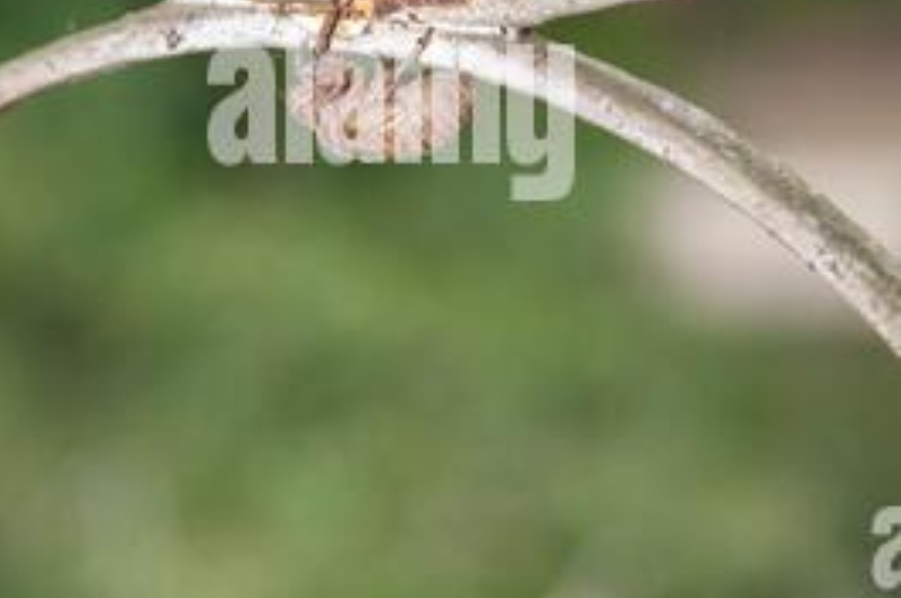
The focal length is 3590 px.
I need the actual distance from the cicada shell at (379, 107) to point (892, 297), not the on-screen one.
~7.4 cm
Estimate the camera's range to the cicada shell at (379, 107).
~47.6 cm
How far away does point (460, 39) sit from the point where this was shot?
~46.8 cm
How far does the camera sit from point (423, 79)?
~47.6 cm
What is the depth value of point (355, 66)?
~47.8 cm
